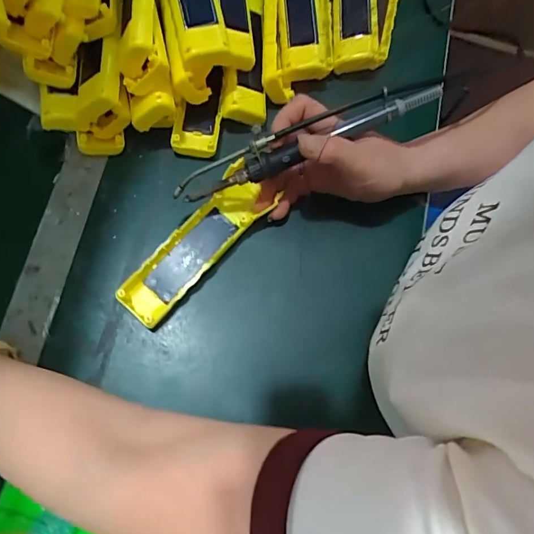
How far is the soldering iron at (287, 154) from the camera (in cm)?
32.9
